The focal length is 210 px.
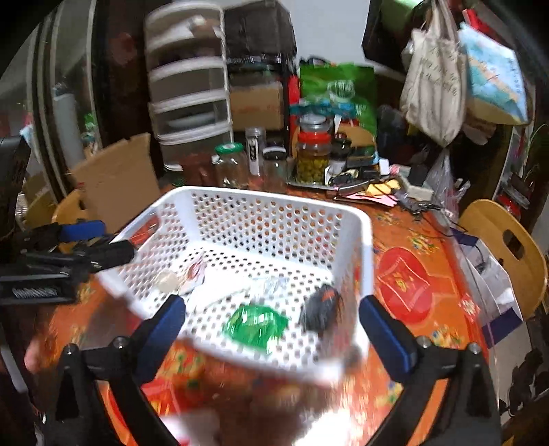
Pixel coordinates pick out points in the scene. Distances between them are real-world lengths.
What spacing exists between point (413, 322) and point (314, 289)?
0.559 feet

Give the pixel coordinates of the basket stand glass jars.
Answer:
(312, 156)

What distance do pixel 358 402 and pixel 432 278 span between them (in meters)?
0.265

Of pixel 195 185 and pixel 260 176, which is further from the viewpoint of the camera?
pixel 260 176

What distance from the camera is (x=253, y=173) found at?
2.010 feet

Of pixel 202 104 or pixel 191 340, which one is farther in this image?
pixel 202 104

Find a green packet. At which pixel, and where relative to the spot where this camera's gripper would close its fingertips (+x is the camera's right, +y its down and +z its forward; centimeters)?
(256,324), offset (-2.1, 7.7, 12.3)

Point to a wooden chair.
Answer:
(508, 247)

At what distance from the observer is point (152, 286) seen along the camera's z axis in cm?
29.7

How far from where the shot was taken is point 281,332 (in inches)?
9.78

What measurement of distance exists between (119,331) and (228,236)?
0.841 feet

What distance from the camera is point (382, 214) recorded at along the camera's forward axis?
0.461 m

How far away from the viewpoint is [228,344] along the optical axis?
0.242 metres

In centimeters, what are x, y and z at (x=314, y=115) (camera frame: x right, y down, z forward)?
(12.3, -34.8, 53.2)

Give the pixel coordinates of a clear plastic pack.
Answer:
(271, 285)

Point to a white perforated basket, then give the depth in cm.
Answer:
(275, 202), 30.1 cm

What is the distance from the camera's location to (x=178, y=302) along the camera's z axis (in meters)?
0.103

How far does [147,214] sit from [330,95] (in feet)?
2.992

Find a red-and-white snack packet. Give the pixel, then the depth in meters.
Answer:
(196, 273), 0.332 meters

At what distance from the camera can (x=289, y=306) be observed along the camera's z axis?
0.281m

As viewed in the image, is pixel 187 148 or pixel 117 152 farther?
pixel 187 148

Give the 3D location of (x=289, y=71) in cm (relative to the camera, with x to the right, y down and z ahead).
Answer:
(8.4, -77.8, 77.1)

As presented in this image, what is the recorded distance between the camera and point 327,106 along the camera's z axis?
31.92 inches
